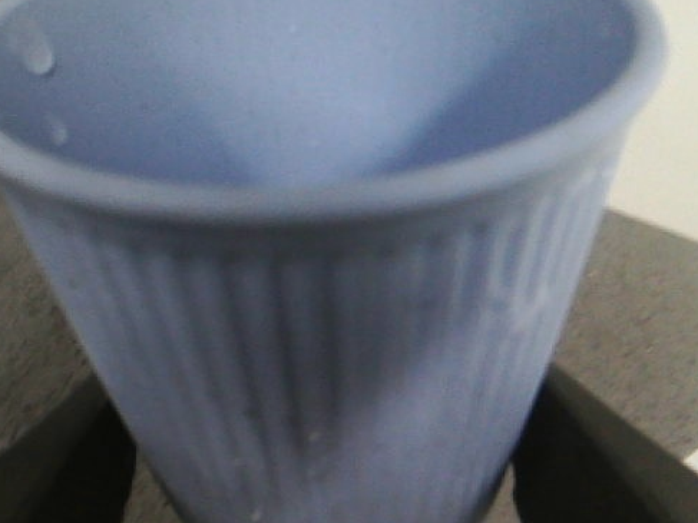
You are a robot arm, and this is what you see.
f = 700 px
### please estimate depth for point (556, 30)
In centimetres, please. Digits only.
9.7

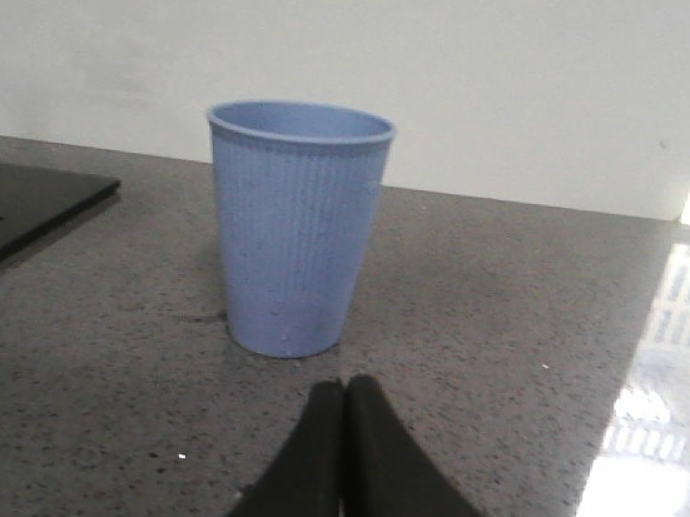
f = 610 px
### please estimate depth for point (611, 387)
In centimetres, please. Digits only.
29.3

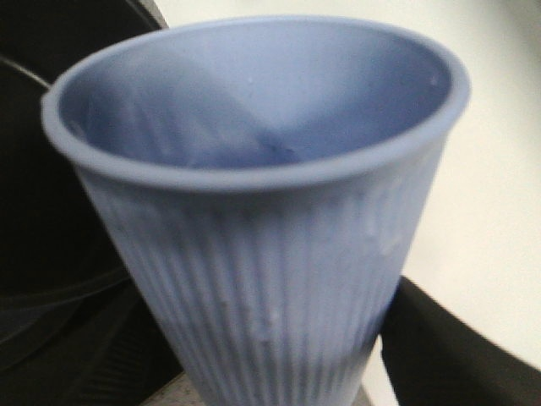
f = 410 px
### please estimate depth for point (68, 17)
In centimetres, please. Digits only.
21.1

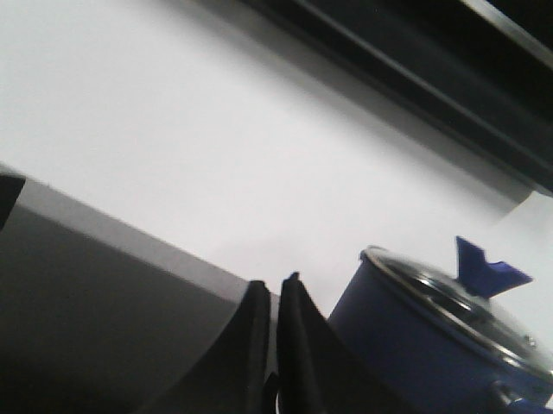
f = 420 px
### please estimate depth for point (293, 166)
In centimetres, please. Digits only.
56.5

